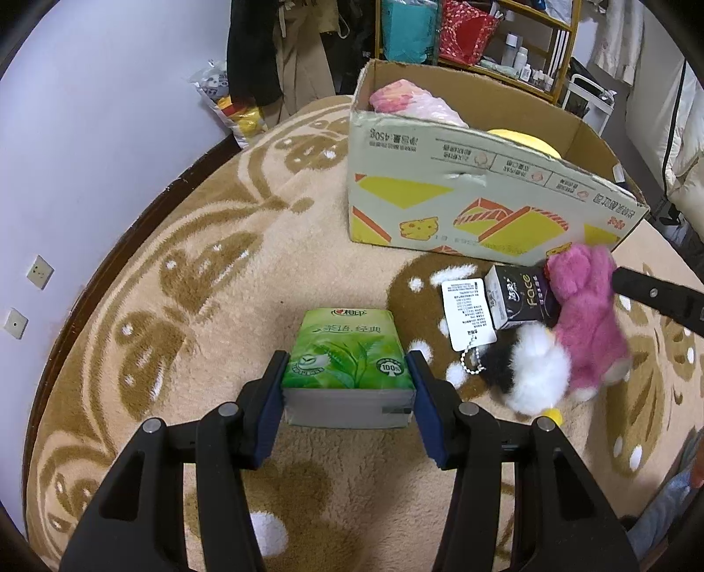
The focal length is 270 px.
(1) width check, the green tissue pack vs 30 mm: is it wider
Solution: yep
(2) What's the distance from my viewpoint to the paper tag at x=467, y=316? In millimeters, please.
Solution: 184 mm
(3) Compare the depth of the beige patterned rug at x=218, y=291 and the green tissue pack. Which is farther?
Solution: the beige patterned rug
